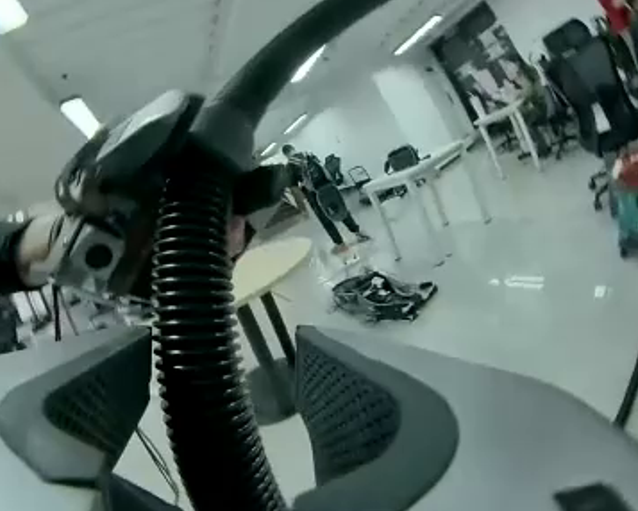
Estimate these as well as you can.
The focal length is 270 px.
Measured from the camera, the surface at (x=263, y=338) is 50in away.
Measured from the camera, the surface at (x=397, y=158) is 90in away.
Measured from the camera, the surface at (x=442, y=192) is 163in away.
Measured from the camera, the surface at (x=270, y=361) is 50in away.
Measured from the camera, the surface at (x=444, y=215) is 116in away.
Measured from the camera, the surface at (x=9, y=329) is 59in away.
